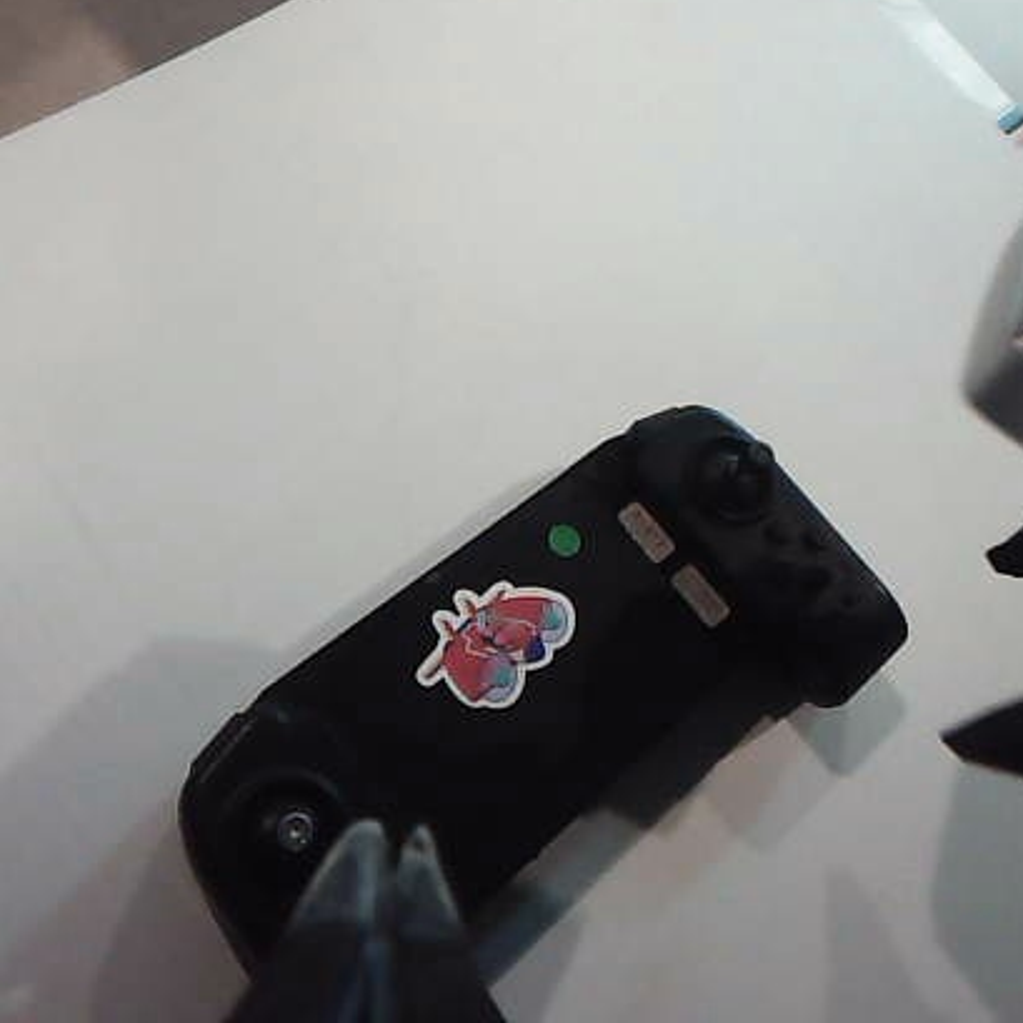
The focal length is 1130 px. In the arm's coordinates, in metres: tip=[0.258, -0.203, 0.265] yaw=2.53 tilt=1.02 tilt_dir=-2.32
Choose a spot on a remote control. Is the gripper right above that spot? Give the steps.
Remote control: pixel (481, 709)
Spot straight below the gripper: (251, 995)
Error right in the image ~ 0.054 m
Error up in the image ~ 0.073 m
Image right, in the arm's axes = (cos(yaw), sin(yaw)) = (cos(2.53), sin(2.53)) = (-0.819, 0.574)
Image up, in the arm's axes = (-sin(yaw), cos(yaw)) = (-0.574, -0.819)
Move = error right * image right + error up * image up = 0.054 * (-0.819, 0.574) + 0.073 * (-0.574, -0.819) = (-0.086, -0.029) m
Target = tip + move = (0.258, -0.203) + (-0.086, -0.029) = (0.172, -0.232) m
Distance to move = sqrt((-0.086)**2 + (-0.029)**2) = 0.091 m
Lined up (within 0.02 m)? 0.091 >= 0.02, so no
